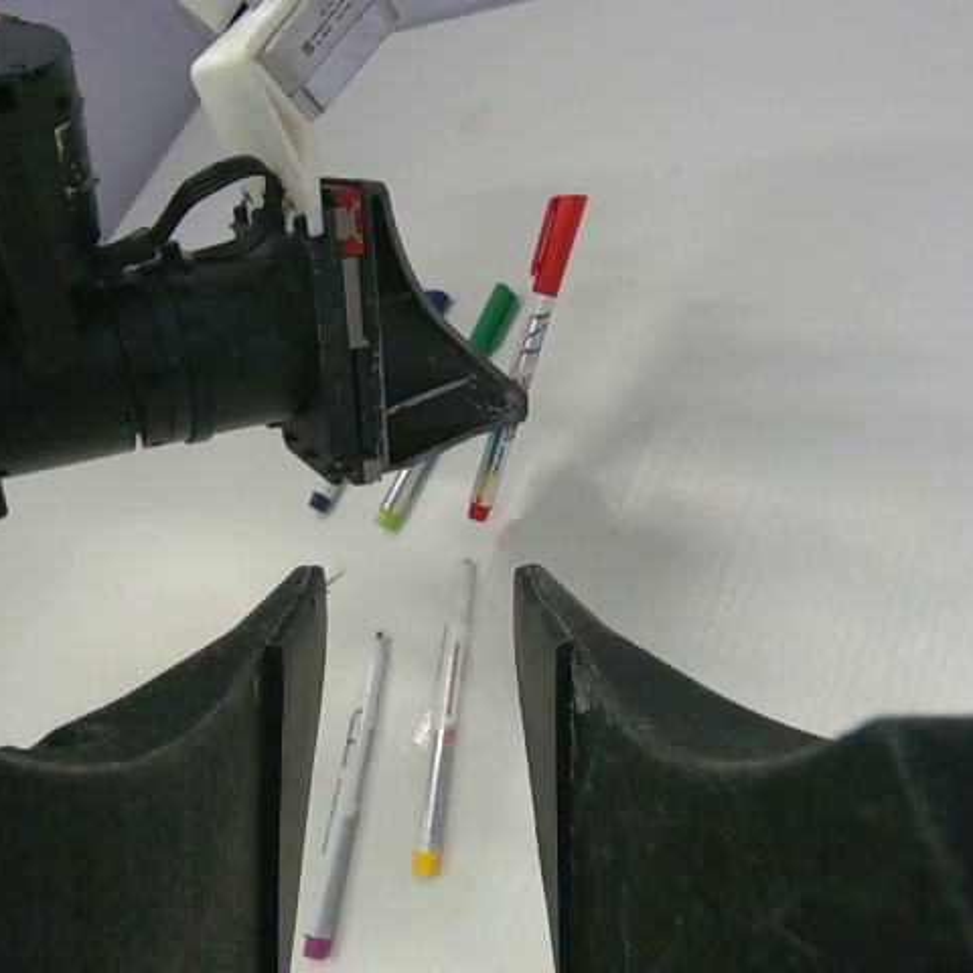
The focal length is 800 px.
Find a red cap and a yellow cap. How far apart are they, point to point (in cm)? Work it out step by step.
Red cap: at (562, 221), depth ≈ 31.0 cm
Yellow cap: at (426, 866), depth ≈ 29.6 cm
Difference in the image plane ≈ 25.1 cm
Depth difference = 31.0 - 29.6 = 1.4 cm
Total distance = sqrt(difference in the image plane^2 + depth difference^2) = sqrt(25.1^2 + 1.4^2) = 25.1 cm
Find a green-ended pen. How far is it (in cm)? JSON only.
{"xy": [495, 323], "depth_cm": 41.2}
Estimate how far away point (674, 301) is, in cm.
36.9
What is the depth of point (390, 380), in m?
0.28
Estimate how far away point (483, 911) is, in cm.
28.4
